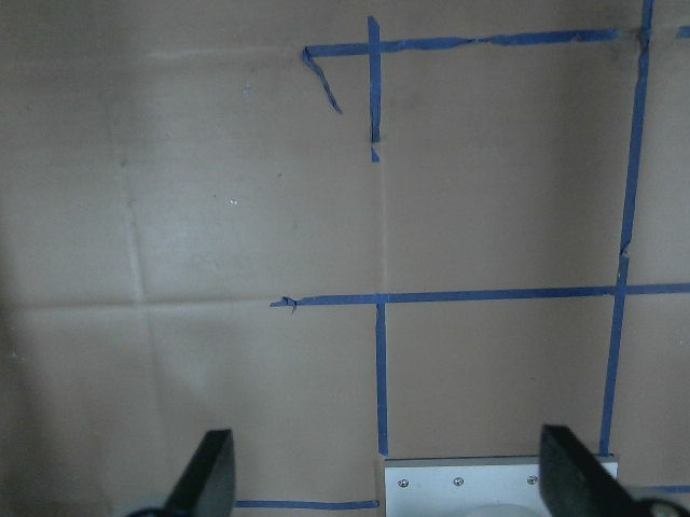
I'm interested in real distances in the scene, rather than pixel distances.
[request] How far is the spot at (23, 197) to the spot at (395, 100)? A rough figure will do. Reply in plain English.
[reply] Somewhere around 38 cm.
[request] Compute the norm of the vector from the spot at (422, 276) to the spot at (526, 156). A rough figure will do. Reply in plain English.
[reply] Best guess: 15 cm.
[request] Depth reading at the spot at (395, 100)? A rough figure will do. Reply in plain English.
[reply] Depth: 46 cm.
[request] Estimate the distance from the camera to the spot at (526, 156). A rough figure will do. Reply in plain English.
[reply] 47 cm.
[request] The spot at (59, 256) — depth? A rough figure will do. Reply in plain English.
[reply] 51 cm or so.
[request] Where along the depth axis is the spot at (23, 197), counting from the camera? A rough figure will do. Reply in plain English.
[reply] About 50 cm.
